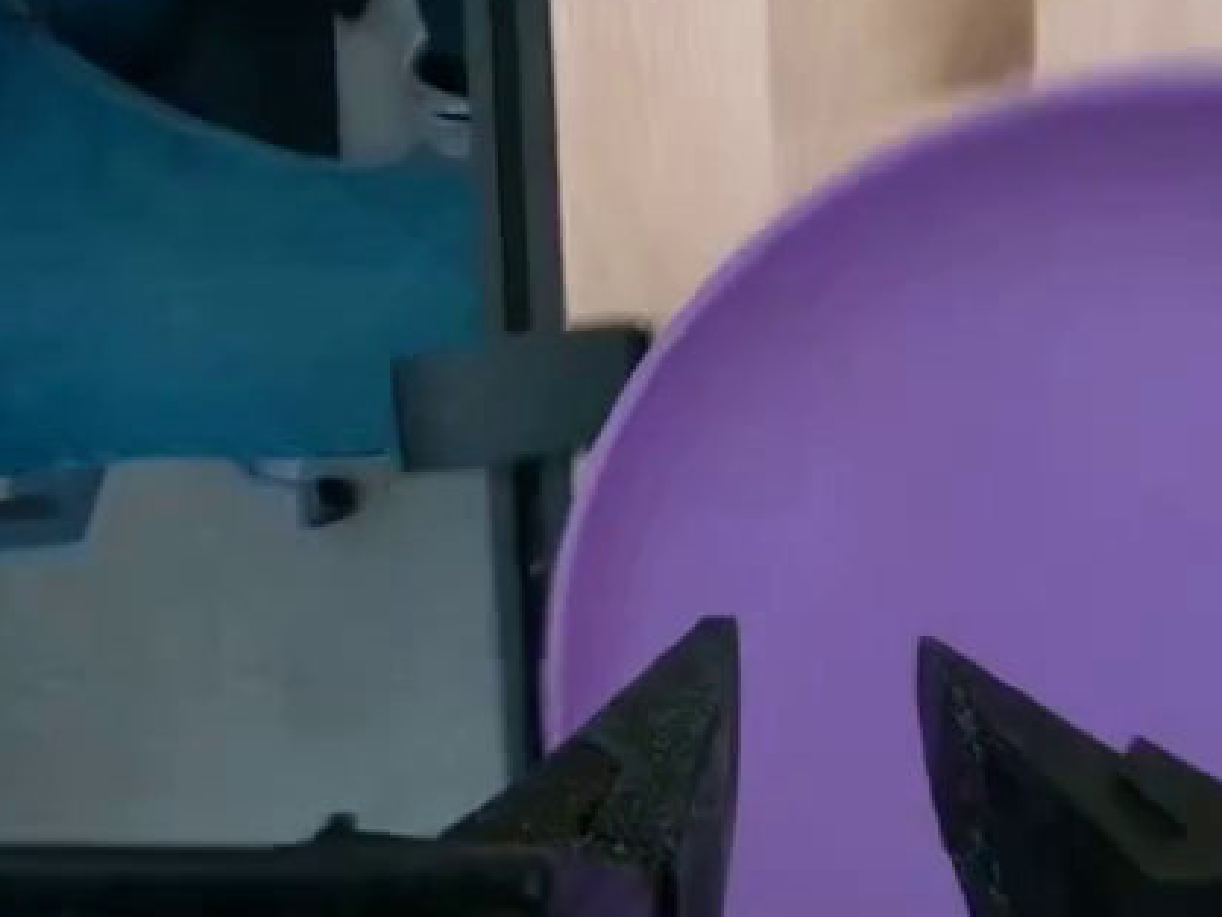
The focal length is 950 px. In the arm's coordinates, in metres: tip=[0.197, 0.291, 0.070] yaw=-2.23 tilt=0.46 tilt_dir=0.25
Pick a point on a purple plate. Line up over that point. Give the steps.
Purple plate: at (1150, 405)
Where the gripper would land: (926, 551)
Gap right in the image: about 0.038 m
Gap up in the image: about 0.027 m
Image right, in the arm's axes = (cos(yaw), sin(yaw)) = (cos(-2.23), sin(-2.23)) = (-0.612, -0.790)
Image up, in the arm's axes = (-sin(yaw), cos(yaw)) = (0.790, -0.612)
Move = gap right * image right + gap up * image up = 0.038 * (-0.612, -0.790) + 0.027 * (0.790, -0.612) = (-0.002, -0.047) m
Goal = tip + move = (0.197, 0.291) + (-0.002, -0.047) = (0.195, 0.244) m
Length of the move = sqrt((-0.002)^2 + (-0.047)^2) = 0.047 m
Lined up before moving (within 0.02 m)? 0.047 >= 0.02, so no
